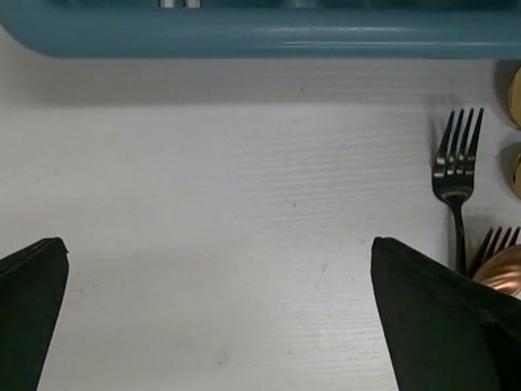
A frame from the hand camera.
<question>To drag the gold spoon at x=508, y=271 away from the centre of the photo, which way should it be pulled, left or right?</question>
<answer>right</answer>
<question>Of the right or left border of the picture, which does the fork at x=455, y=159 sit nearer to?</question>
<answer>right</answer>
